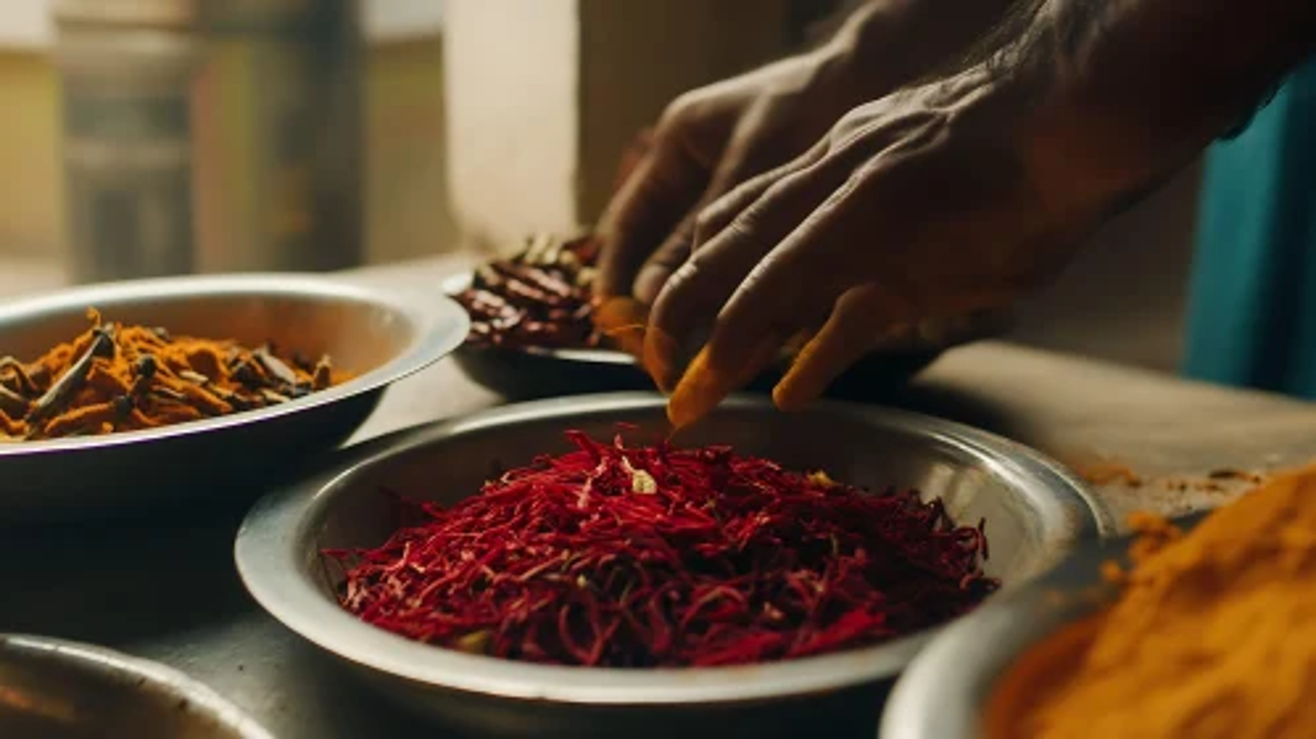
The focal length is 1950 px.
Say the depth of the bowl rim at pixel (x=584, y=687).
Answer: roughly 50.2 centimetres
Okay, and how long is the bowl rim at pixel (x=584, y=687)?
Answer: roughly 23.3 centimetres
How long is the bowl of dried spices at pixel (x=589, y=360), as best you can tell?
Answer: roughly 23.2 centimetres
